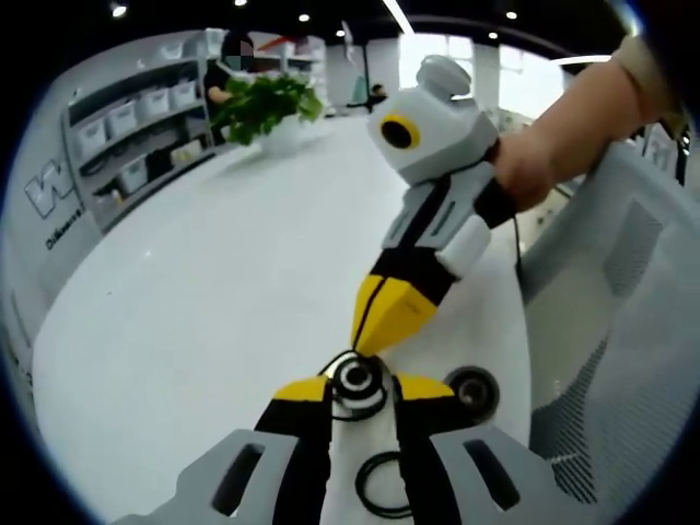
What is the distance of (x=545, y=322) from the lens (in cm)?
95.2

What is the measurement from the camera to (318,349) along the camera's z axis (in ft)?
0.556

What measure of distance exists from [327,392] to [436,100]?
0.163 m

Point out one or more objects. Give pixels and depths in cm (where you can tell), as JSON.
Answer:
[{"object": "metal wheel", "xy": [356, 377], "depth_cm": 13.2}, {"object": "rubber ring", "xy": [377, 397]}]

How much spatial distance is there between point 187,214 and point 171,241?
0.349 ft

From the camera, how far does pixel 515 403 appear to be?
0.118 meters

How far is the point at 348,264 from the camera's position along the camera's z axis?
0.240 m

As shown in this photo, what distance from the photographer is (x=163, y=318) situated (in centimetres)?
19.5

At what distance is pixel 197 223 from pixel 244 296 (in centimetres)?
26.6

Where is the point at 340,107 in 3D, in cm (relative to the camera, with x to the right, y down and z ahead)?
(-16.8, -148.3, 178.0)

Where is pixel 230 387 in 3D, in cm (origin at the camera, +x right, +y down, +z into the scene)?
(-10.0, 9.3, 14.4)

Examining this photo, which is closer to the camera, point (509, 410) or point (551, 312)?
point (509, 410)

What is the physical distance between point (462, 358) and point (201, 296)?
265 millimetres

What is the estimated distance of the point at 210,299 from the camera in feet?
0.706

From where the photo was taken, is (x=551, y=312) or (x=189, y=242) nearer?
(x=189, y=242)

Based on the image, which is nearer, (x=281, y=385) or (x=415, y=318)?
(x=415, y=318)

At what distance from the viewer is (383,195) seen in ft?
1.163

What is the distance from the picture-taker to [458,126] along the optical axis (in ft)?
0.341
